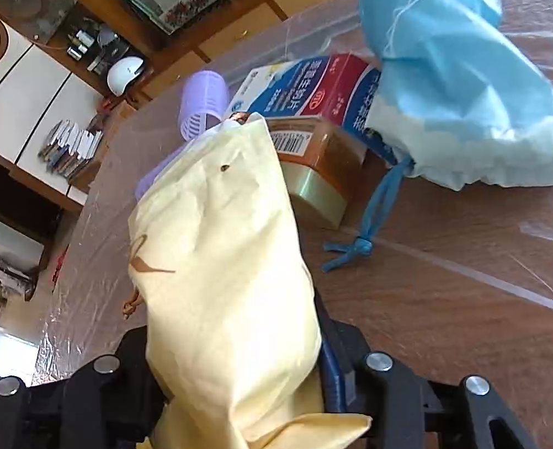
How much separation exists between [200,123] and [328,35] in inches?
5.22

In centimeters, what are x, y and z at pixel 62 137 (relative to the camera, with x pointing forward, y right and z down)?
(148.7, -111.6, -45.8)

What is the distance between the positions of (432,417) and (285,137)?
12.8 cm

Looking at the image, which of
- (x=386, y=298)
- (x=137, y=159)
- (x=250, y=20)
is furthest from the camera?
(x=250, y=20)

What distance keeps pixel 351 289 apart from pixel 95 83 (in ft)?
7.891

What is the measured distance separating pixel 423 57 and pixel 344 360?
0.108m

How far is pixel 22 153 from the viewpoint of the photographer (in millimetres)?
1498

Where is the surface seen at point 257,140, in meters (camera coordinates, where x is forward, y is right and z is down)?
(0.105, -0.006, -0.027)

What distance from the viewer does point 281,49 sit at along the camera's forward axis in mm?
286

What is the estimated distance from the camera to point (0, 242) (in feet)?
8.130

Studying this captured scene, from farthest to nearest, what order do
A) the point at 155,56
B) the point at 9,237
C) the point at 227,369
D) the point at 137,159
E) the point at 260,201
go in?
the point at 9,237
the point at 155,56
the point at 137,159
the point at 260,201
the point at 227,369

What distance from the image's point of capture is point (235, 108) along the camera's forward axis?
19.6 cm

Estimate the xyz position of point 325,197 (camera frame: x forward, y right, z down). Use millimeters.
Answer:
(153, 22, -12)

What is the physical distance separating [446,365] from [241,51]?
344 millimetres

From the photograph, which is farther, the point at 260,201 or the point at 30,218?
the point at 30,218

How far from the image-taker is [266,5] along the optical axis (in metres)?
1.303

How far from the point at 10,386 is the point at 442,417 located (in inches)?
4.23

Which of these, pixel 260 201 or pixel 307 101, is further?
pixel 307 101

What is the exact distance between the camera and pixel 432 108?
0.350 feet

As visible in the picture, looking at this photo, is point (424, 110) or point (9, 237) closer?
point (424, 110)

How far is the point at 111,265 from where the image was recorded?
0.945ft

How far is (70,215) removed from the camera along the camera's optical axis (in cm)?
278.8

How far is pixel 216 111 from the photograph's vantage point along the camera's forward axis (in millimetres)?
256
